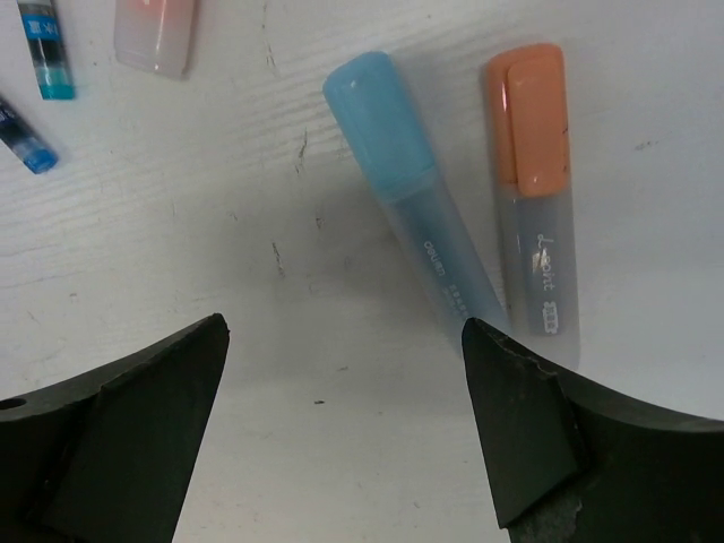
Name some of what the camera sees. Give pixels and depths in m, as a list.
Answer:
- light blue highlighter (421, 215): 0.152 m
- orange highlighter (541, 226): 0.151 m
- pink highlighter (156, 34): 0.145 m

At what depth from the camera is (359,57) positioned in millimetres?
137

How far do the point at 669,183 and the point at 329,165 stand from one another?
12.1 cm

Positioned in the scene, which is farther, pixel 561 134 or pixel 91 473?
pixel 561 134

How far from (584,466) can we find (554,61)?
115 mm

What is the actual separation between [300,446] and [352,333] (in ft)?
0.222

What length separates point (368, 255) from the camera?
0.176 meters

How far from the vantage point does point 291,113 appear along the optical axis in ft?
0.523

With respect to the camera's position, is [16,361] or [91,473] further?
[16,361]

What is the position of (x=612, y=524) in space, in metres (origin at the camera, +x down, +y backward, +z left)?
(0.037, -0.067, -0.038)

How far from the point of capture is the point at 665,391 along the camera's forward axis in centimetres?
18.3

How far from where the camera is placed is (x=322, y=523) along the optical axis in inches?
9.05

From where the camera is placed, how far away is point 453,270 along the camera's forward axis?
15.8 cm

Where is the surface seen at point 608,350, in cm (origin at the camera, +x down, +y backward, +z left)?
(2.9, -17.9, -10.0)

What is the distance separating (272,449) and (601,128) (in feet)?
0.643

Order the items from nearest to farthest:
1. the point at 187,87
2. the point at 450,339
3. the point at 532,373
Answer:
1. the point at 532,373
2. the point at 187,87
3. the point at 450,339

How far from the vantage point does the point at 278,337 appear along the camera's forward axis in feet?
0.634

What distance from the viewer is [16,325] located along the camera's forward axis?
0.673 feet
